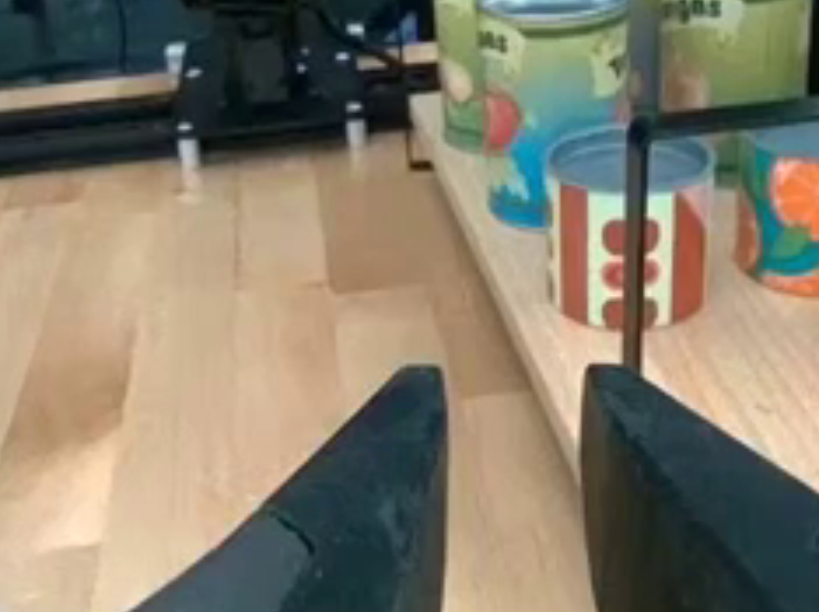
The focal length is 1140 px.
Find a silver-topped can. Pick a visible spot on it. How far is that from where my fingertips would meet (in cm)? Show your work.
Where the fingertips would meet: pixel (507, 409), depth: about 11.0 cm
Silver-topped can: pixel (551, 19), depth: about 45.7 cm
Ahead = object depth - fingertip depth = 45.7 - 11.0 = 34.7 cm
Right of the fingertips: about 5.0 cm
Down from the fingertips: about -9.6 cm
Total distance = sqrt(ahead^2 + right^2 + down^2) = sqrt(34.7^2 + 5.0^2 + (-9.6)^2) = 36.3 cm
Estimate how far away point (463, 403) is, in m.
0.466
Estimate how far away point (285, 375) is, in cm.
49.5
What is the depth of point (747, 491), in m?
0.077
